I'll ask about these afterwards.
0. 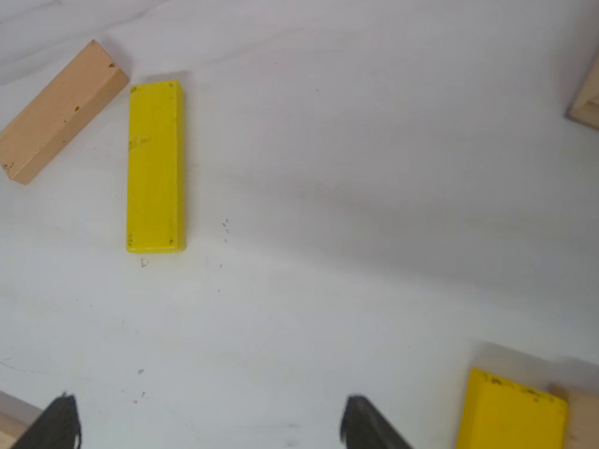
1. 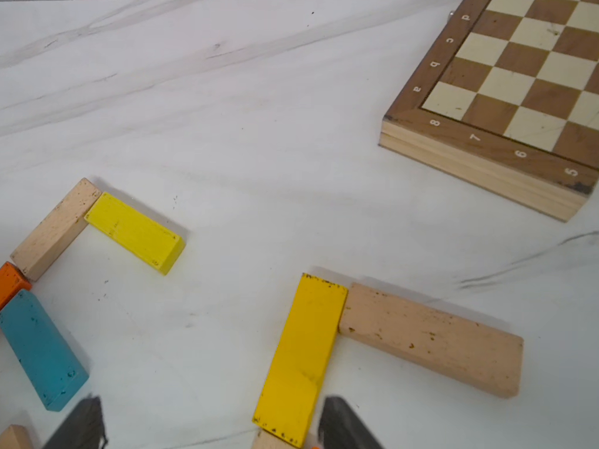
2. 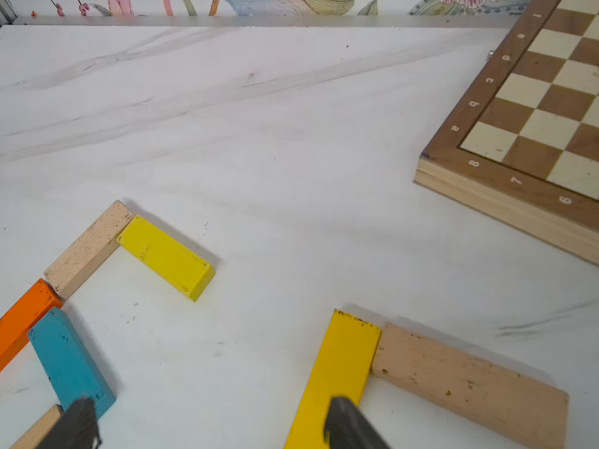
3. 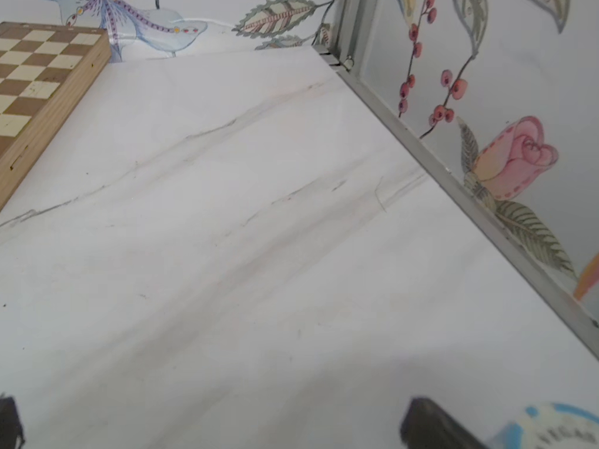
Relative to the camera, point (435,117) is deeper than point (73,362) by 24.8cm.
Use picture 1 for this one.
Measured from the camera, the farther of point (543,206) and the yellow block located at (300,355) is point (543,206).
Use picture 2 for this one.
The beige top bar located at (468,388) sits 24.9cm from the camera.
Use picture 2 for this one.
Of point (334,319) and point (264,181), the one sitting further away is point (264,181).
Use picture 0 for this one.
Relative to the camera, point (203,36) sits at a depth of 22.5cm.
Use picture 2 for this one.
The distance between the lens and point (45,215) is 35.5cm.
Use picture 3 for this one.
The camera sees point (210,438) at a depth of 17.1cm.
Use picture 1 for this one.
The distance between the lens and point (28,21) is 46.2cm.
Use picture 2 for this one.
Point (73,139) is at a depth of 40.4cm.
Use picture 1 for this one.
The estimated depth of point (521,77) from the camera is 30.6cm.
